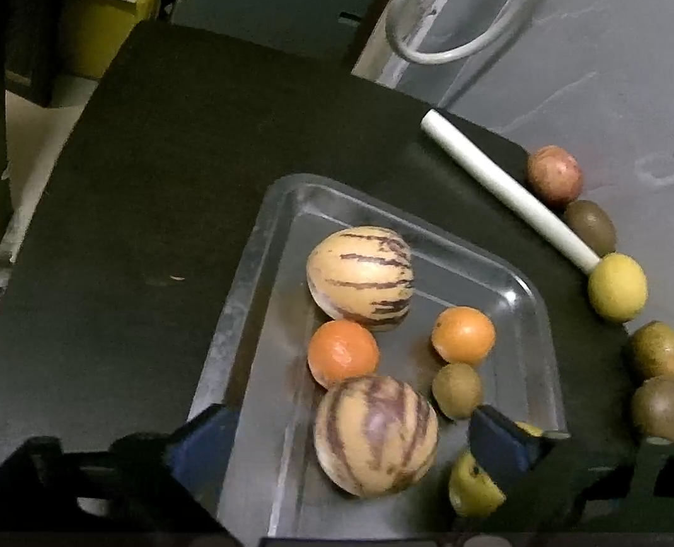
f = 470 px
dist the lemon at (618, 286) to the white rod at (507, 190) = 13.1 cm.
the striped melon at (360, 275) camera depth = 21.4 cm.
range to the reddish fruit at (555, 176) = 43.9 cm.
depth at the lemon at (618, 286) = 34.3 cm.
the surface at (14, 381) or the white rod at (507, 190) farther away = The white rod at (507, 190).
est. distance the striped melon at (360, 275) to the small kiwi at (457, 390) = 7.5 cm.
farther one between the small kiwi at (457, 390) and the pear at (473, 486) = The small kiwi.
distance from camera to the brownish fruit at (657, 352) = 31.0 cm.
